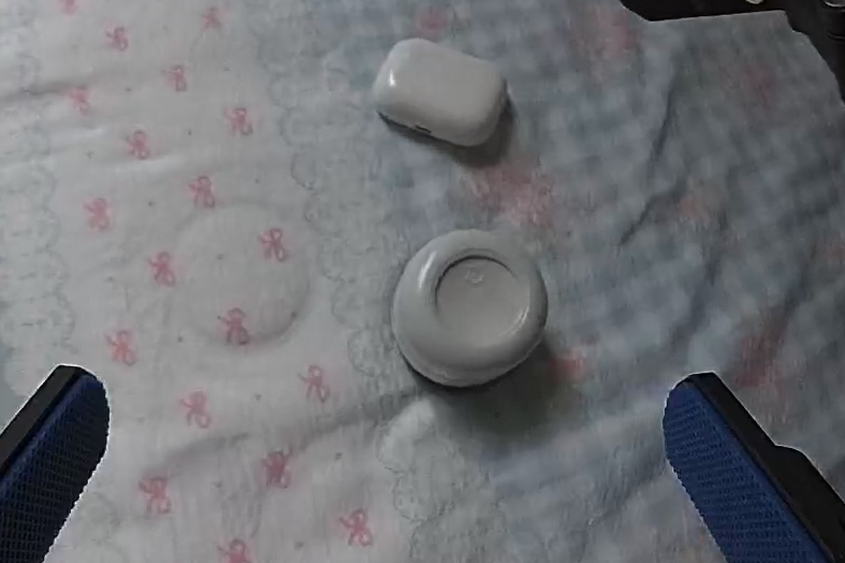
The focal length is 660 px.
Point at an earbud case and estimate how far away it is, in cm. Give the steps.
Location: (440, 89)
Opposite edges: (379, 70), (503, 115)
Size in the image = √((503 − 379)² + (115 − 70)²) = 132 px
True size ≈ 5.9 cm
Depth = focal length × true size / size in the image = 660 × 5.9 / 132 = 29.5 cm
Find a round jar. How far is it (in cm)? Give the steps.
Location: (470, 304)
Opposite edges: (395, 342), (539, 274)
Size in the image = √((539 − 395)² + (342 − 274)²) = 159 px
True size ≈ 6.0 cm
Depth = focal length × true size / size in the image = 660 × 6.0 / 159 = 24.9 cm
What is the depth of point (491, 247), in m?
0.250
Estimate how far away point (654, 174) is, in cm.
28.8
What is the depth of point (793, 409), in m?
0.243
